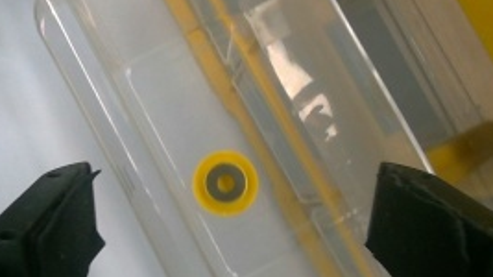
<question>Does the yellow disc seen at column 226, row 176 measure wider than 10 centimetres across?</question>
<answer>No.</answer>
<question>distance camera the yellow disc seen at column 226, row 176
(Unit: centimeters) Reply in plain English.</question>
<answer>I'd estimate 40.0 centimetres.</answer>
